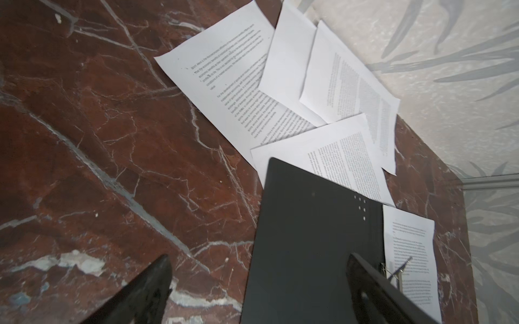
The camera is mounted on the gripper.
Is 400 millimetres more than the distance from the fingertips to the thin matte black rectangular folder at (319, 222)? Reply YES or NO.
YES
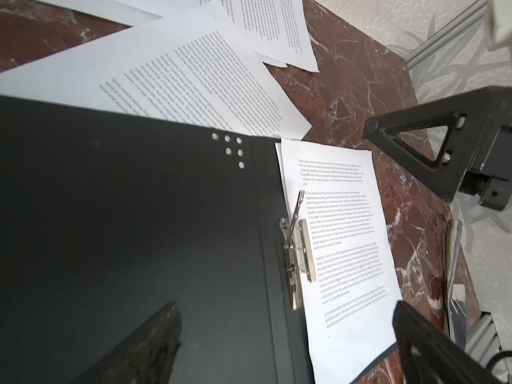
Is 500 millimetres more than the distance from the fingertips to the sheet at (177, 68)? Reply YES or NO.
YES
